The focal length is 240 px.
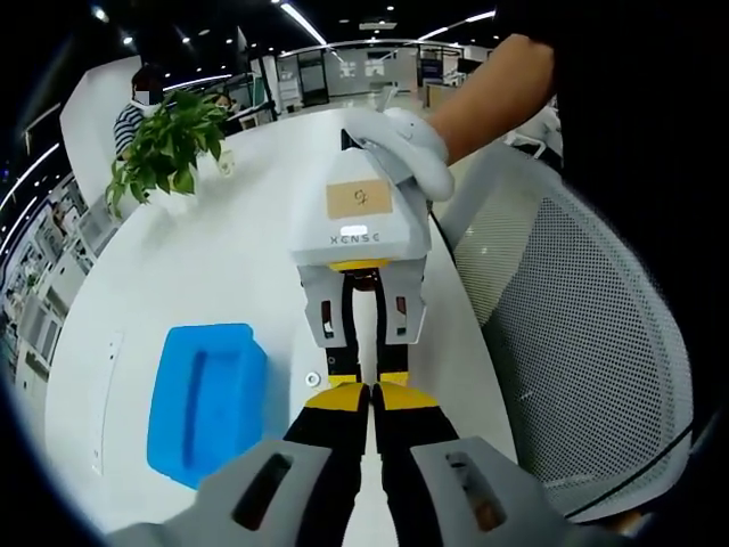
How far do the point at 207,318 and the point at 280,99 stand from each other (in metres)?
6.675

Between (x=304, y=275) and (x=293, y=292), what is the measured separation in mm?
153

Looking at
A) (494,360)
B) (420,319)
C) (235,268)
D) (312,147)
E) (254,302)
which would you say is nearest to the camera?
(420,319)

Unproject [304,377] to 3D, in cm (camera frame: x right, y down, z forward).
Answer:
(-6.5, 10.3, 22.0)

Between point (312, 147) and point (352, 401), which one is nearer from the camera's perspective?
point (352, 401)

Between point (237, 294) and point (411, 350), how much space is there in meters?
0.243

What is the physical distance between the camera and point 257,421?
17.9cm

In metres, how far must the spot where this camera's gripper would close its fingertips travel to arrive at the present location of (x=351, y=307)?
0.072

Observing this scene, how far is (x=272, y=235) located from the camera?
38.7 cm

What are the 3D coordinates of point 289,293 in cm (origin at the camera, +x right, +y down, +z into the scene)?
(-10.2, 2.4, 29.7)

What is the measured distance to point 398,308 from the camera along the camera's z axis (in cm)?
15.9

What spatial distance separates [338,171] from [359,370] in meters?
0.136

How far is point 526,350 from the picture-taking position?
205 mm

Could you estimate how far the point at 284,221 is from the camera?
0.413 metres

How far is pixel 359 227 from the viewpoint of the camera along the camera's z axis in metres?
0.090

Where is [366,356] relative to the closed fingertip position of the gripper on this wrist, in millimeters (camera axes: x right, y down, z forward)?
(-7, 23, 118)

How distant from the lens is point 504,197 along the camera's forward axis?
0.266 metres

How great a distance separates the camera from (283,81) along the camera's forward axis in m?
4.341

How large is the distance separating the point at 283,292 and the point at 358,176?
0.796 feet

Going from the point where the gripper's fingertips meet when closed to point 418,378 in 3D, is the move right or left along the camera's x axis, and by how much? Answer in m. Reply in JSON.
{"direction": "right", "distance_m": 0.043}

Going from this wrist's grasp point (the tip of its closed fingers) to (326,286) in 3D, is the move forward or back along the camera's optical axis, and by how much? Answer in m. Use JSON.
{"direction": "forward", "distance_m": 0.043}

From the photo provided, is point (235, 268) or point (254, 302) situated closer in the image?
point (254, 302)

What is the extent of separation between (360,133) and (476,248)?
0.277 meters

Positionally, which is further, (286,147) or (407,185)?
(286,147)

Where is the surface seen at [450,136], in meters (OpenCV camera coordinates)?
(0.069, -0.118, 0.172)

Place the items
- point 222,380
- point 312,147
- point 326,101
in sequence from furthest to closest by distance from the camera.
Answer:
point 326,101, point 312,147, point 222,380

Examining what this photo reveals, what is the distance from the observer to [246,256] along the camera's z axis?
1.165ft
